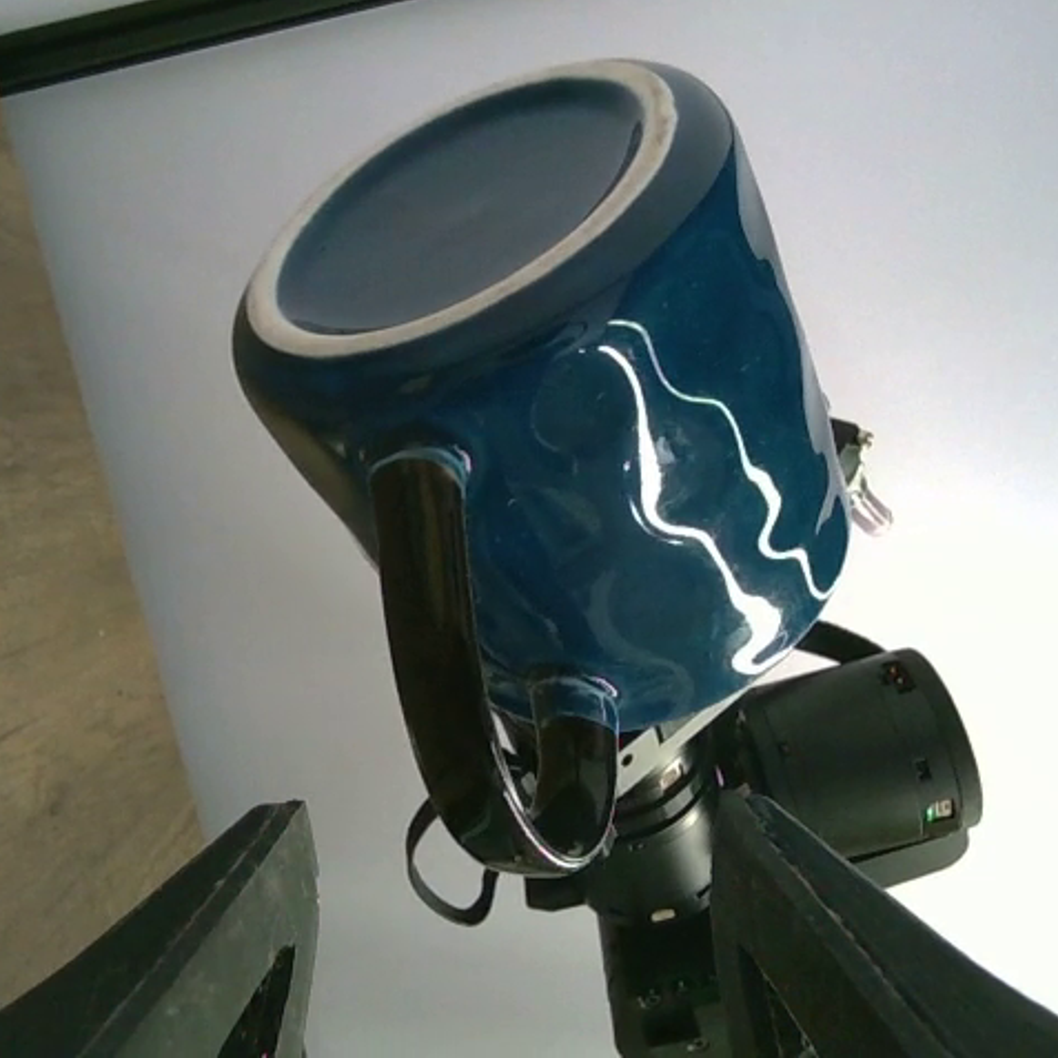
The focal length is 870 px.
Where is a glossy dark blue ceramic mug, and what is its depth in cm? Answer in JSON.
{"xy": [522, 347], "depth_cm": 10.9}
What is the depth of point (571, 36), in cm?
63.6
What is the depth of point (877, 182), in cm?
63.3
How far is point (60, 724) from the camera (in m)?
0.538
